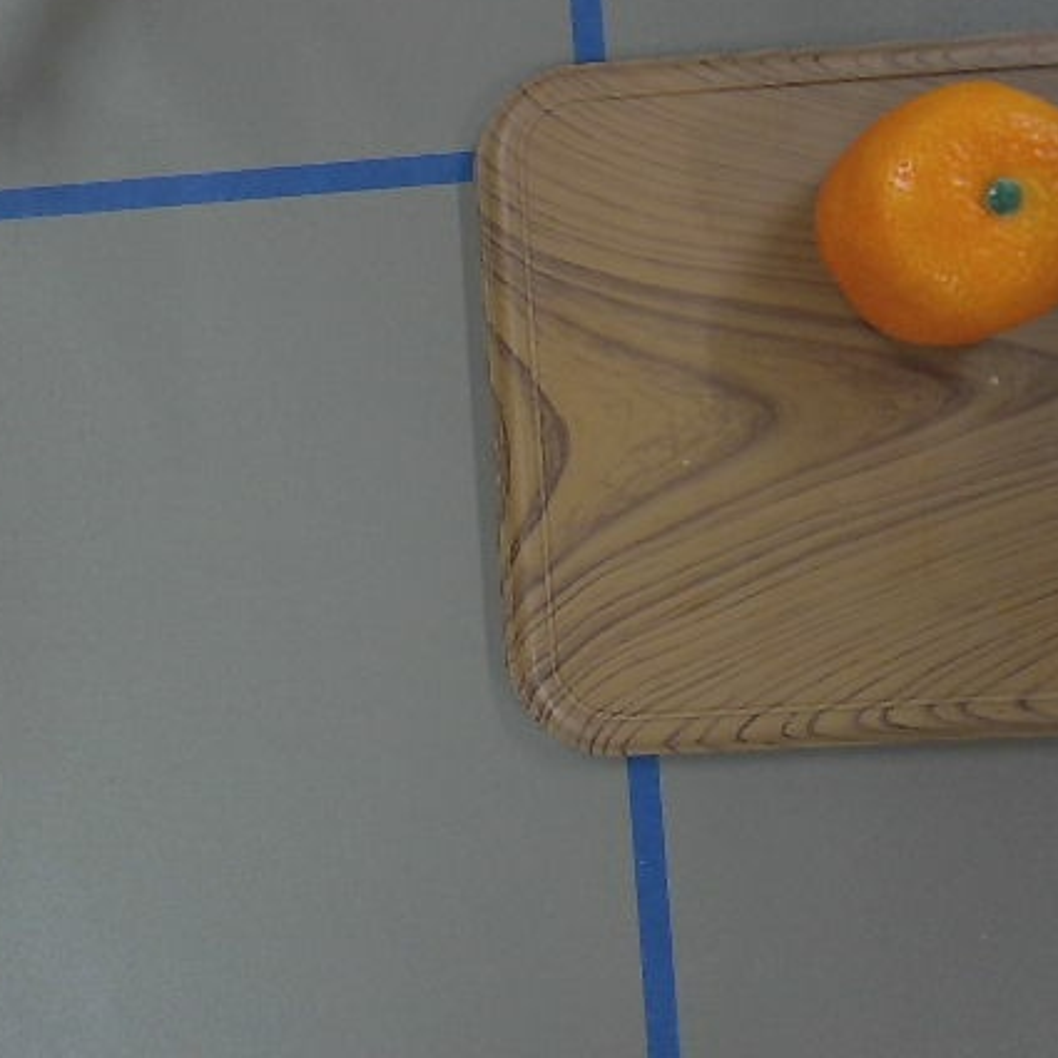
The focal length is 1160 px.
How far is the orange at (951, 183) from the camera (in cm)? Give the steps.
Physical size ≈ 6.8 cm
Edges: (910, 100), (1022, 325)
Size in the image = sqrt((1022 - 910)^2 + (325 - 100)^2) = 251 px
Depth = focal length * physical size / size in the image = 1160 * 6.8 / 251 = 31.4 cm
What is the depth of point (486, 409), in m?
0.37
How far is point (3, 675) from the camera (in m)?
0.38
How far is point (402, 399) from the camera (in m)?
0.37
